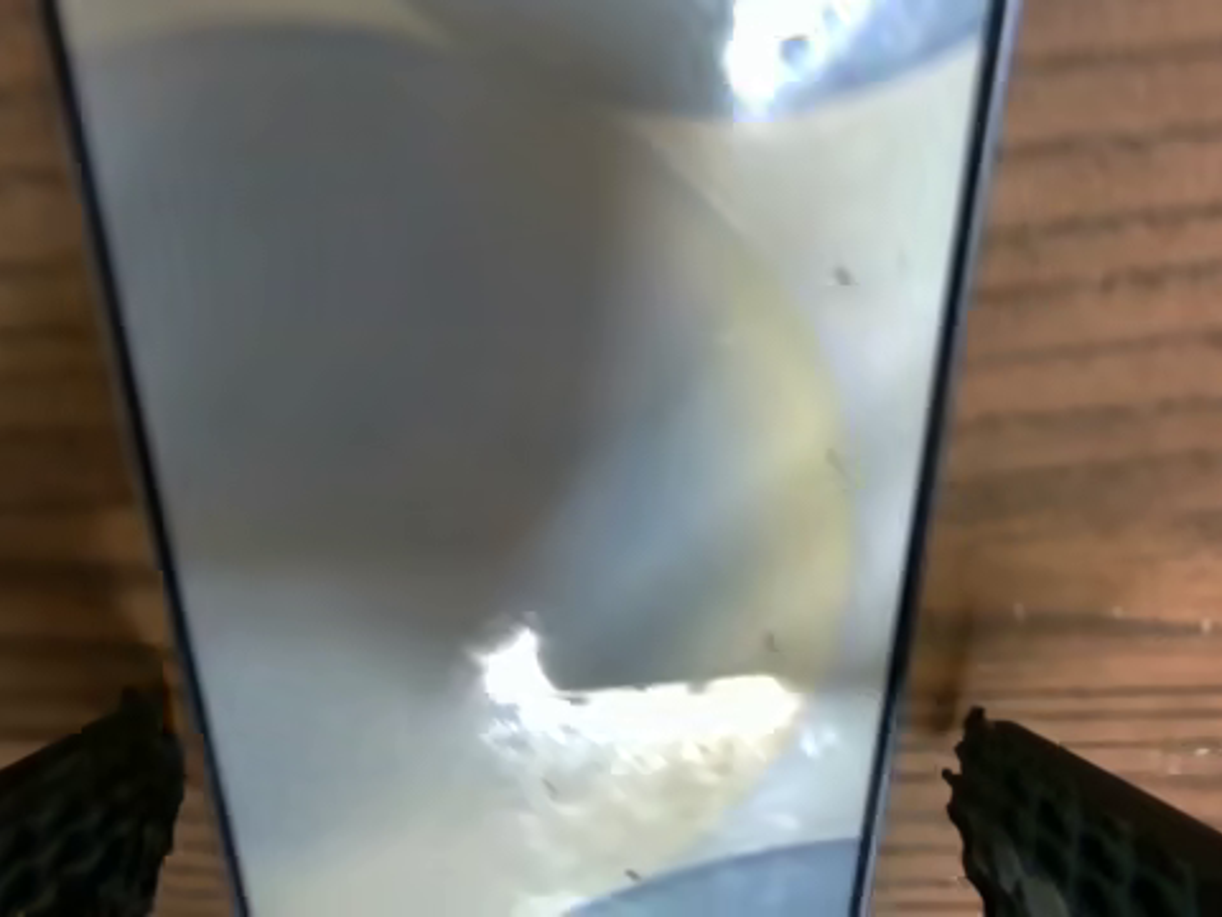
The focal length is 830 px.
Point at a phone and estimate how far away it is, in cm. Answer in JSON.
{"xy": [533, 245], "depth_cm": 7.5}
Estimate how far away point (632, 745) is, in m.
0.098
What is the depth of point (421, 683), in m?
0.094
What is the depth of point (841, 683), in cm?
9.7
